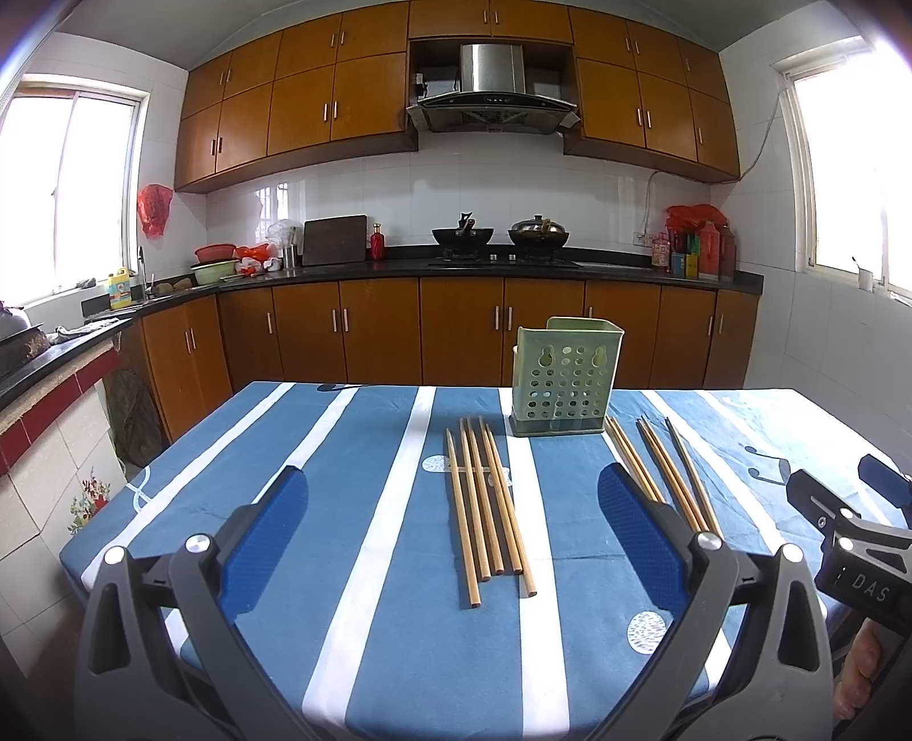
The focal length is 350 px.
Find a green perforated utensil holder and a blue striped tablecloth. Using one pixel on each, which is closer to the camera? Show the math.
Green perforated utensil holder: at (565, 379), depth ≈ 40.6 cm
Blue striped tablecloth: at (371, 513), depth ≈ 29.9 cm
Depths: 29.9 < 40.6
Closer: blue striped tablecloth
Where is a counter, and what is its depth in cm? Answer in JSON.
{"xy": [456, 268], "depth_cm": 146.2}
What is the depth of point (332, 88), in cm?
131.8
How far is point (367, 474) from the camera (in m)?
0.357
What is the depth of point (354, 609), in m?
0.200
